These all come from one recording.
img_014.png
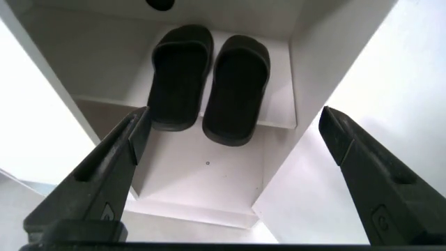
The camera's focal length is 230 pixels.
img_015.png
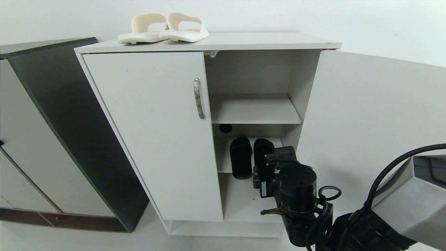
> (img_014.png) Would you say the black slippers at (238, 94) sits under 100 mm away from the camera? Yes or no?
no
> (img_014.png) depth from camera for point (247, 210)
The range from the camera to point (247, 210) is 495 mm.
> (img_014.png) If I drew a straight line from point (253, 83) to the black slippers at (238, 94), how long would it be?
The segment joining point (253, 83) and the black slippers at (238, 94) has a length of 29 mm.
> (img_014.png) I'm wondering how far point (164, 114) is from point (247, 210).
The distance separating point (247, 210) and point (164, 114) is roughly 297 mm.
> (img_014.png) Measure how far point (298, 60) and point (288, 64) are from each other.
The estimated distance from point (288, 64) to point (298, 60) is 30 mm.
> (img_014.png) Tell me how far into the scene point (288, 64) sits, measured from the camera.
Point (288, 64) sits 392 mm from the camera.
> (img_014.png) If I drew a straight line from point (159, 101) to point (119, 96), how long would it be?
A string stretched from point (159, 101) to point (119, 96) would measure 61 mm.
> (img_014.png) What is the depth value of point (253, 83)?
The camera sees point (253, 83) at a depth of 331 mm.
